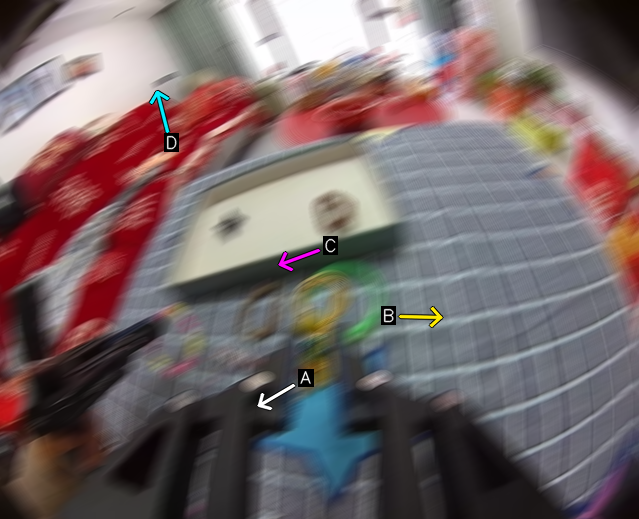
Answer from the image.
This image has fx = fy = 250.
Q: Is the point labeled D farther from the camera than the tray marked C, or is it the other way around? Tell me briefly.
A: I think the point labeled D.
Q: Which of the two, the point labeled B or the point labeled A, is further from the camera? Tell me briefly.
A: The point labeled B is further.
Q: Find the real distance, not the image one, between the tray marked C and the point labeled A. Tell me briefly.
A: Estimated: 0.189 m.
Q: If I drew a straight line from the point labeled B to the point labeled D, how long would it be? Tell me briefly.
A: Somewhere around 3.098 m.
